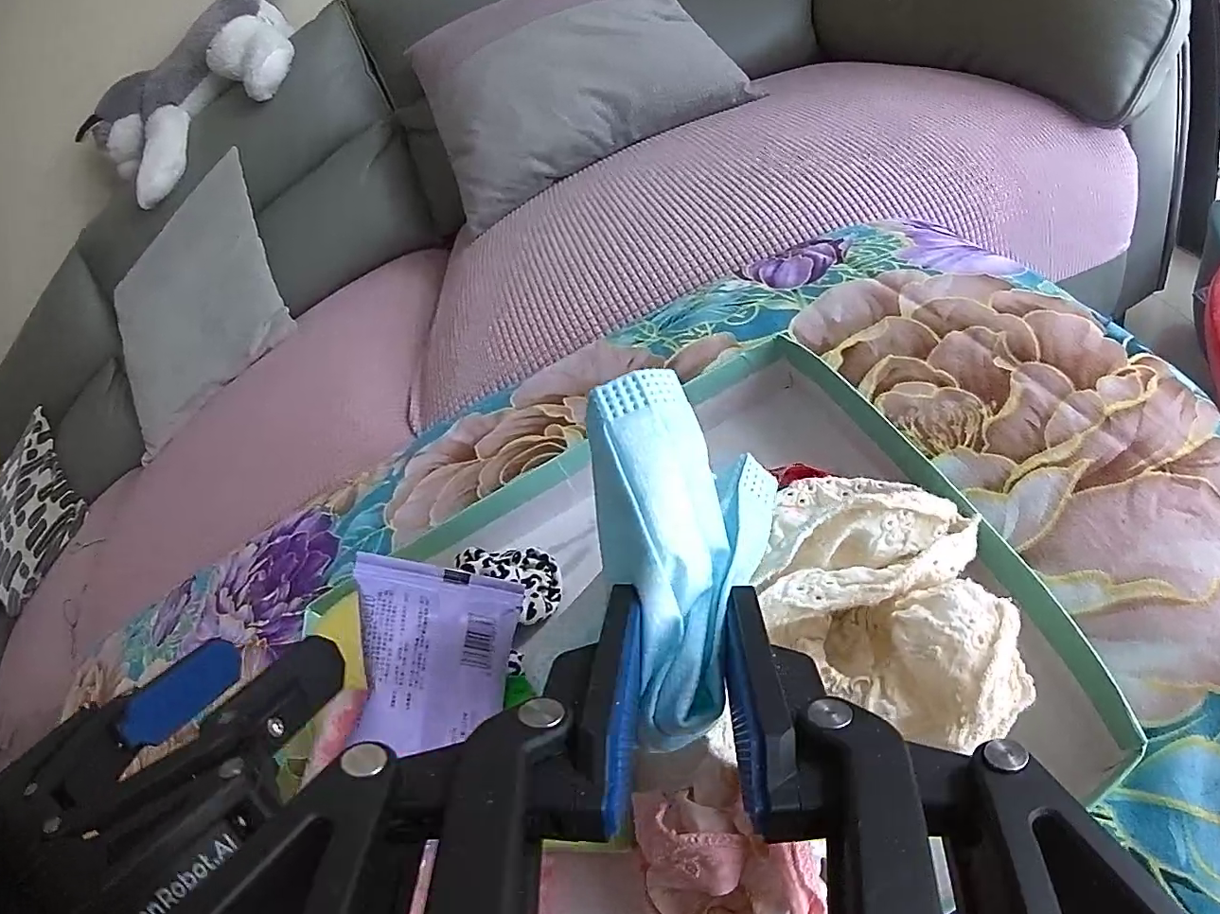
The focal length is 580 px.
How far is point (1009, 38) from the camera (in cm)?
48.1
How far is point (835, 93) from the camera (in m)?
0.580
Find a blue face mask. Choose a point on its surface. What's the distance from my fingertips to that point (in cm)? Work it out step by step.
Where the fingertips would meet: at (677, 610), depth ≈ 12.9 cm
Blue face mask: at (680, 531), depth ≈ 11.6 cm
Ahead = object depth − fingertip depth = 11.6 − 12.9 = -1.3 cm
Right of the fingertips ≈ 0.0 cm
Down from the fingertips ≈ -2.0 cm
Straight-line distance = √(ahead² + right² + down²) = √((-1.3)² + 0.0² + (-2.0)²) = 2.4 cm
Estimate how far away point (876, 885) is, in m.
0.044
